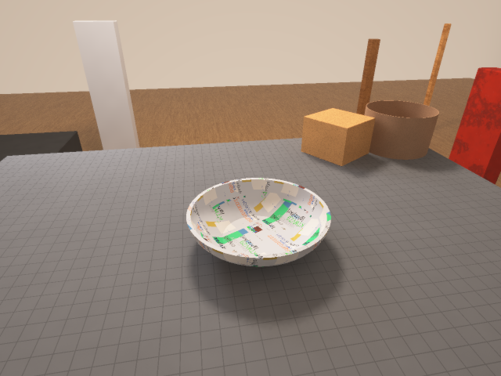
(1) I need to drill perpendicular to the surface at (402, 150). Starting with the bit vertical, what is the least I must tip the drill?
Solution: 89°
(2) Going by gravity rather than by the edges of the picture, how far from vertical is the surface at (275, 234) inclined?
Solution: 90°
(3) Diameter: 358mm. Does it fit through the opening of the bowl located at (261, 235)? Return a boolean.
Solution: False
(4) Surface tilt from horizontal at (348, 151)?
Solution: 90°
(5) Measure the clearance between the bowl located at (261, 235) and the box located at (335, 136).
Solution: 191mm
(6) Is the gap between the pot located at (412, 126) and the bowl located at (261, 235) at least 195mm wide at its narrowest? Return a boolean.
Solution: True
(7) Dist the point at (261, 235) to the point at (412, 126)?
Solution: 396mm
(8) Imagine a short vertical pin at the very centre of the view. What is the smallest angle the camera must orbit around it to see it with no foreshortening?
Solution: 29°
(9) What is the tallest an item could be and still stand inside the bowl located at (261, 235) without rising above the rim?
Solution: 39mm
